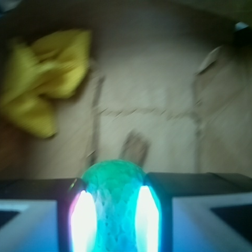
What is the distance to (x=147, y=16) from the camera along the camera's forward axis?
0.172 meters

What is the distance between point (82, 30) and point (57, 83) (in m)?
0.055

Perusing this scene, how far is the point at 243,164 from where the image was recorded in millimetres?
165

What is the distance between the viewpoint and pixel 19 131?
0.571 feet

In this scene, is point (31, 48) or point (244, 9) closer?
point (244, 9)

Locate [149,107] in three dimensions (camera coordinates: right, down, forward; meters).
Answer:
(0.024, -0.019, 0.180)

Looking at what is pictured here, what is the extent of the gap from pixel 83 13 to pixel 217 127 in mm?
166

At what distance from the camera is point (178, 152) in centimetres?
17.4

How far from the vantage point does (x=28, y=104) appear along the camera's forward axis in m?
0.146

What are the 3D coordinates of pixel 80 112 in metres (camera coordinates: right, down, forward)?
(-0.049, -0.014, 0.181)

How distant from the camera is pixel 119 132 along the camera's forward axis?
0.589 feet

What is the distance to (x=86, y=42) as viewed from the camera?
0.160m

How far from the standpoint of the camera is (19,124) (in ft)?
0.495

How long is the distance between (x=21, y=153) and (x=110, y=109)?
0.109 metres

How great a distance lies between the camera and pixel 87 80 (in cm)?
18.2

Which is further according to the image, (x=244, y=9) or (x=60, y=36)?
(x=60, y=36)

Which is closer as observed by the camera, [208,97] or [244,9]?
[244,9]

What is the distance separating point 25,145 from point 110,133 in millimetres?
96

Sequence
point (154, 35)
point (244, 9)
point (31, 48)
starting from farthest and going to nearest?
point (154, 35) → point (31, 48) → point (244, 9)

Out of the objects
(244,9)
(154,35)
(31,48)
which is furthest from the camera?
(154,35)

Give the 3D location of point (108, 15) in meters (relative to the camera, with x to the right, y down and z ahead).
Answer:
(-0.016, -0.108, 0.164)

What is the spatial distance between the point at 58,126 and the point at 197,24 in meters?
0.179

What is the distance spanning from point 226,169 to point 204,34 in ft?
0.441
